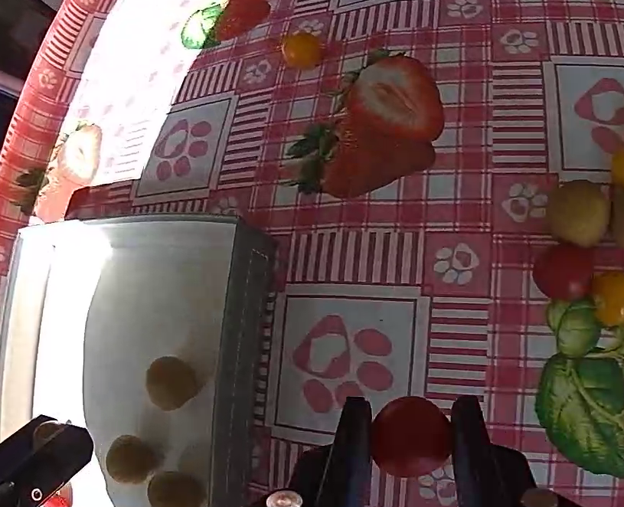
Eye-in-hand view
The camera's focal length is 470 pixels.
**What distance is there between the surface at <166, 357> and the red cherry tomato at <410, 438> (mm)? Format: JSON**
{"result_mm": 174}

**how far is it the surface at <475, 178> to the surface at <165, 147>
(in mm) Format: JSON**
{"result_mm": 202}

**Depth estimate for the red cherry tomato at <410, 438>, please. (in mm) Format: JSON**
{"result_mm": 110}

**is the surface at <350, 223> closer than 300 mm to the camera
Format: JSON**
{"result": true}

